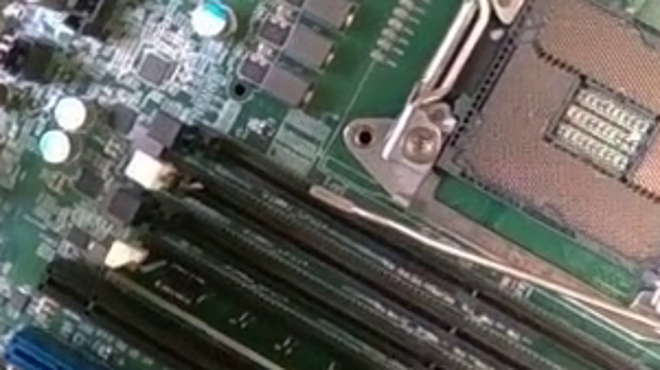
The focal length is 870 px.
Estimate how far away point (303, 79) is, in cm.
20.1
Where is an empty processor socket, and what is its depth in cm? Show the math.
Location: (610, 139)
Endpoints: (554, 221), (650, 32)
Size in the image = sqrt((650 - 554)^2 + (221 - 32)^2) = 212 px
Actual size: about 4.7 cm
Distance from the camera = focal length * actual size / size in the image = 870 * 4.7 / 212 = 19.3 cm
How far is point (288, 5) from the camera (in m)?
0.21
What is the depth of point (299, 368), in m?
0.19
